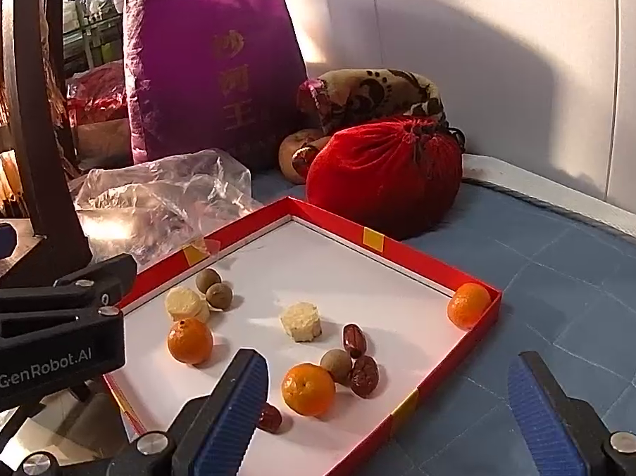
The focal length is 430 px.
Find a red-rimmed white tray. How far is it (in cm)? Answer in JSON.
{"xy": [286, 253], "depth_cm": 41.6}
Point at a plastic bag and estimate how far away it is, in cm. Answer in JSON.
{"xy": [160, 206], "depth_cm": 43.7}
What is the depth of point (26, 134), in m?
0.337
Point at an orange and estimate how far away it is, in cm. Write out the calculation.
Pixel: (309, 387)
Endpoints: (287, 373), (330, 406)
Apparent size = √((330 - 287)² + (406 - 373)²) = 54 px
Real size ≈ 3.4 cm
Distance = focal length × real size / apparent size = 430 × 3.4 / 54 = 27.1 cm
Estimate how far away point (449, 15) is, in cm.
51.1
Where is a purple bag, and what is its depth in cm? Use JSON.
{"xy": [215, 69], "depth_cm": 49.6}
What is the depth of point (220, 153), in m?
0.527
